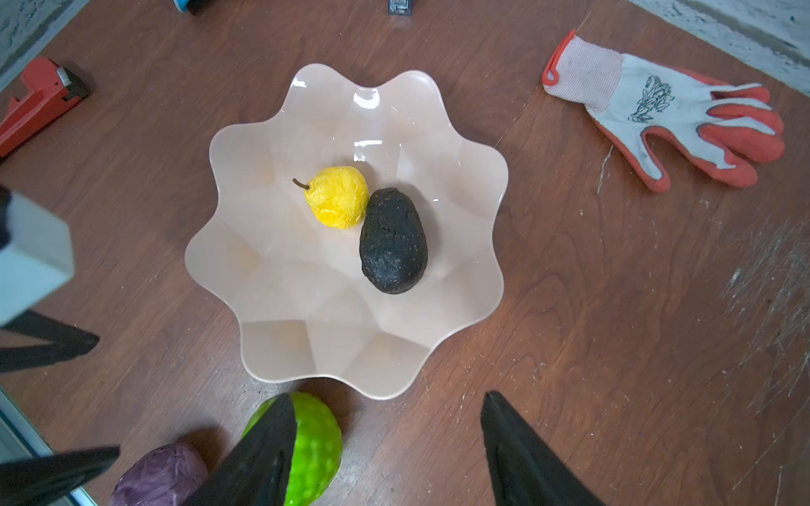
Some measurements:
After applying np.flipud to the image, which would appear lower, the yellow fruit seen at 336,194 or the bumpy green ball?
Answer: The yellow fruit
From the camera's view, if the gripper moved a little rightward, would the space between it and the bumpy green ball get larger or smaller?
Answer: Larger
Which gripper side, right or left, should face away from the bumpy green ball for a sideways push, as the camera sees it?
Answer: Right
